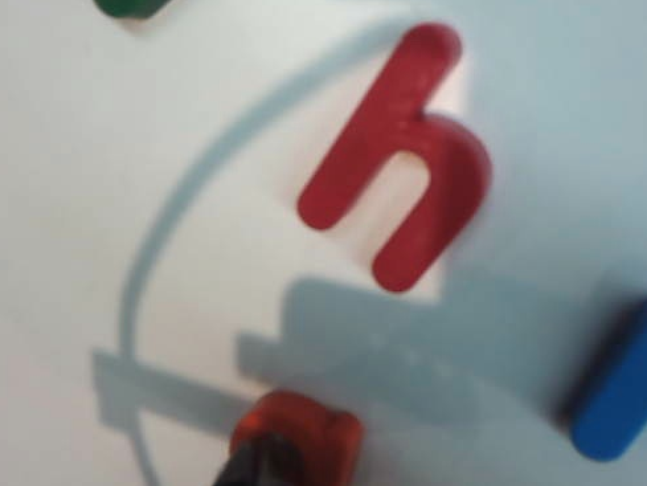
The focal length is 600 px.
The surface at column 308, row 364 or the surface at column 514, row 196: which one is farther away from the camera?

surface at column 308, row 364

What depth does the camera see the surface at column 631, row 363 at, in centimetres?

7.2

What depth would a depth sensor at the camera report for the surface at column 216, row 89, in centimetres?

9.0

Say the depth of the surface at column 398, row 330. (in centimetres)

9.1

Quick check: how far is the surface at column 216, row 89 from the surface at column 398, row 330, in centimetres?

4.6

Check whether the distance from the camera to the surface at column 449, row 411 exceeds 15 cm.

No.

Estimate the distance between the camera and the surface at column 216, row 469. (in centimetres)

11.7

